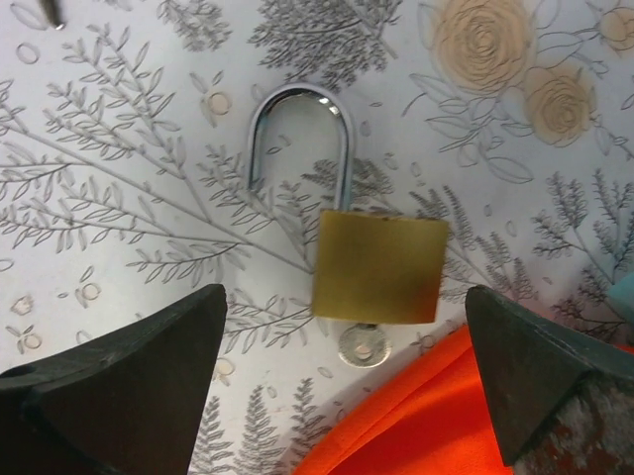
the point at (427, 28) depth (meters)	0.155
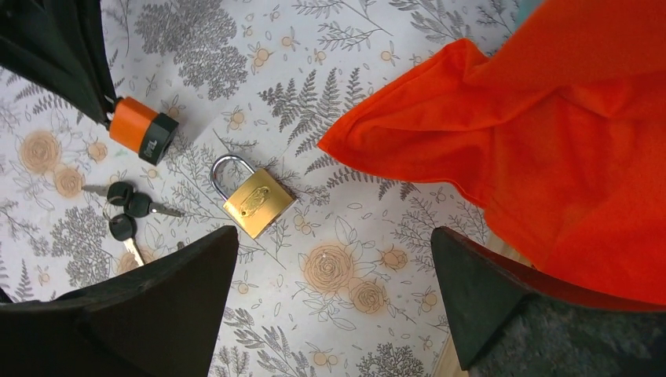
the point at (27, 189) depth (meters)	0.314
